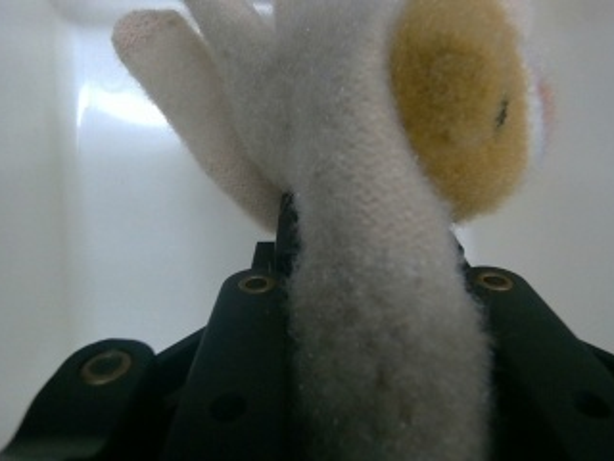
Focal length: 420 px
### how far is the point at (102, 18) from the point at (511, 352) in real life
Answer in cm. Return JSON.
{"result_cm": 21.0}

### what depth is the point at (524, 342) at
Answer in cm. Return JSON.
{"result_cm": 6.2}

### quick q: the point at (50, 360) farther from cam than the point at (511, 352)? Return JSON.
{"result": true}

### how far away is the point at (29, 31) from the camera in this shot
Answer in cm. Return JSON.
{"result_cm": 17.4}

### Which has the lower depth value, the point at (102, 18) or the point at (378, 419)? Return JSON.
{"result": "point at (378, 419)"}

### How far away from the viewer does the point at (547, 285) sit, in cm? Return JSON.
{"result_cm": 21.9}

